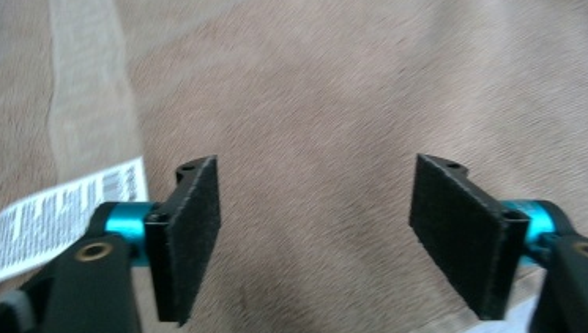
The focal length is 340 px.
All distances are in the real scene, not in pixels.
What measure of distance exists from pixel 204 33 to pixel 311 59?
2.87 inches

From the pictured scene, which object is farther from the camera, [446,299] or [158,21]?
[158,21]

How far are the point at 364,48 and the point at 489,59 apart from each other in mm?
65

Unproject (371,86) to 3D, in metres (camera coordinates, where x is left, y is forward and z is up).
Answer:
(-0.041, 0.182, 0.042)

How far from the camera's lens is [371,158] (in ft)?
0.518

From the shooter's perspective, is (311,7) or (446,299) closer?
(446,299)

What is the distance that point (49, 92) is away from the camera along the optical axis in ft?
0.631

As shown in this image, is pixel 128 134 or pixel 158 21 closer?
pixel 128 134

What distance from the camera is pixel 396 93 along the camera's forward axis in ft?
0.584

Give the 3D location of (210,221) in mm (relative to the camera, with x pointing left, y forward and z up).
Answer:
(23, 92, -15)

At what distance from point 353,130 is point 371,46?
0.061m

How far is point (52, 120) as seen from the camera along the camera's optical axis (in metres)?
0.180

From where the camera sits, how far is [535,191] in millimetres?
140

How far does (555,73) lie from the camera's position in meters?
0.176

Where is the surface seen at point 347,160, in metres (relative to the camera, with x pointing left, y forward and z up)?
(-0.024, 0.158, 0.003)

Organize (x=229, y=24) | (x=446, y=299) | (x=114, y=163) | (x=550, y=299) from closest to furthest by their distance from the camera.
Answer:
(x=550, y=299)
(x=446, y=299)
(x=114, y=163)
(x=229, y=24)

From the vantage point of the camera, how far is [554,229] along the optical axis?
0.072m

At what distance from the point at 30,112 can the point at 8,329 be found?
0.568 ft

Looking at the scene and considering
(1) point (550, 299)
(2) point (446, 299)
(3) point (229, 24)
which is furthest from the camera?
(3) point (229, 24)

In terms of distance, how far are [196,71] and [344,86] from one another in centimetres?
8.5

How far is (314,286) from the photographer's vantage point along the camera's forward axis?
0.129 meters

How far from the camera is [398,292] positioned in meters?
0.127

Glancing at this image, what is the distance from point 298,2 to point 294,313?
18.8 cm
